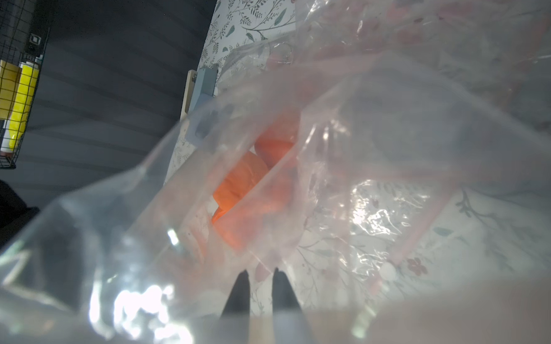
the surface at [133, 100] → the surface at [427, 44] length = 57.4 centimeters.
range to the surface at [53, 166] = 42.1 centimeters.
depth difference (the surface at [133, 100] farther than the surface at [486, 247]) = 31.1 centimeters.
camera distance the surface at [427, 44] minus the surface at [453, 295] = 3.3 centimeters.
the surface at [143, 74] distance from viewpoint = 48.7 centimeters.
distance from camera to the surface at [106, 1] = 40.4 centimeters.
